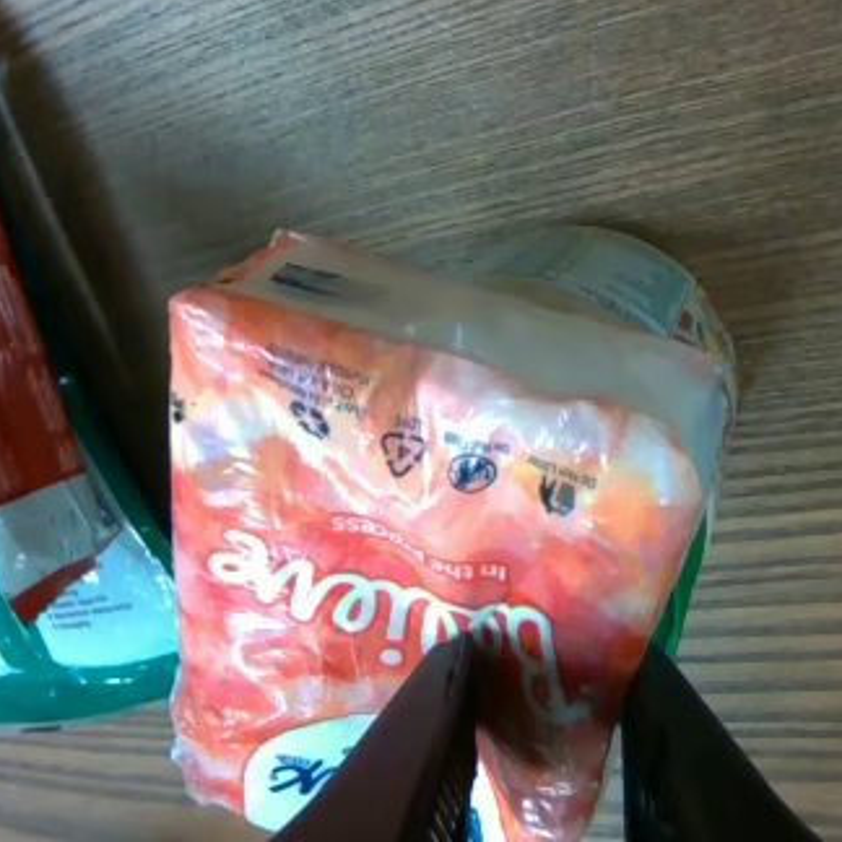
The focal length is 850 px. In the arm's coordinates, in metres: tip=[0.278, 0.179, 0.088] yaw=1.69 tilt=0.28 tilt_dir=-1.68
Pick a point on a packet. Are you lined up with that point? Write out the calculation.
Packet: at (443, 440)
Where the gripper would land: (546, 682)
Gap right in the image ≈ -0.009 m
Gap up in the image ≈ 0.031 m
Image right, in the arm's axes = (cos(yaw), sin(yaw)) = (cos(1.69), sin(1.69)) = (-0.119, 0.993)
Image up, in the arm's axes = (-sin(yaw), cos(yaw)) = (-0.993, -0.119)
Move = gap right × image right + gap up × image up = -0.009 × (-0.119, 0.993) + 0.031 × (-0.993, -0.119) = (-0.030, -0.013) m
New position = tip + move = (0.278, 0.179) + (-0.030, -0.013) = (0.248, 0.166) m
Distance to move = √((-0.030)² + (-0.013)²) = 0.033 m
Lined up (within 0.02 m)? 0.033 ≥ 0.02, so no
